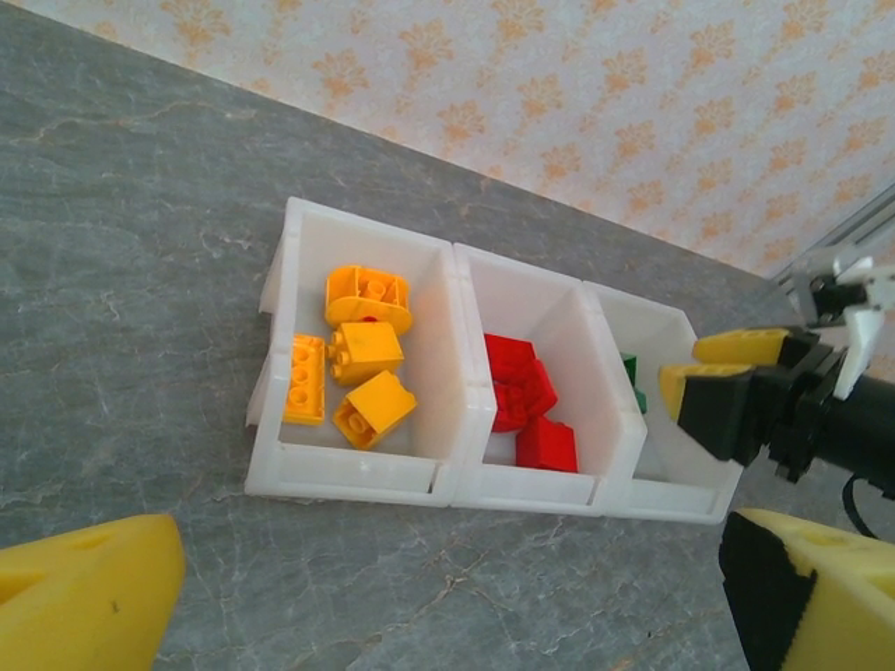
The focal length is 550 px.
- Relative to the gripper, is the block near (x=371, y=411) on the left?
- yes
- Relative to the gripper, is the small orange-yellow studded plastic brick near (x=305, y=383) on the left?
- yes
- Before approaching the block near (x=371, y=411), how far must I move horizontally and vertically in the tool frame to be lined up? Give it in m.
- left 0.048 m and down 0.118 m
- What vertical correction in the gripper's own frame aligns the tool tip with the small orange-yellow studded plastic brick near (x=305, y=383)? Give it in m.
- down 0.108 m
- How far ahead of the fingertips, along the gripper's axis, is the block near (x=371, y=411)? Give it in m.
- 0.217 m
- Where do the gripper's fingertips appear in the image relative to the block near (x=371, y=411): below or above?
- below
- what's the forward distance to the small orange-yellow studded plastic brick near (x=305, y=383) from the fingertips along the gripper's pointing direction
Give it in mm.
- 233 mm
